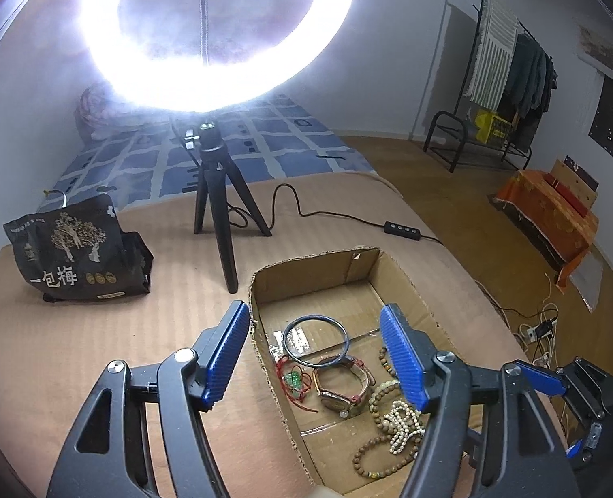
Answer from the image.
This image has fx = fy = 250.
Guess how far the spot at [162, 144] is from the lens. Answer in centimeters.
Approx. 64.3cm

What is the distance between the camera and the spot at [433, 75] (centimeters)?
Approx. 144.2cm

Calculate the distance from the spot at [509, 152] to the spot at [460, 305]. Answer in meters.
Approx. 2.801m

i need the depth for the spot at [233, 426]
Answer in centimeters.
Approx. 19.4cm

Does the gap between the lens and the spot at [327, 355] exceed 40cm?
No

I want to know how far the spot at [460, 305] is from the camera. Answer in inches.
Approx. 12.8in

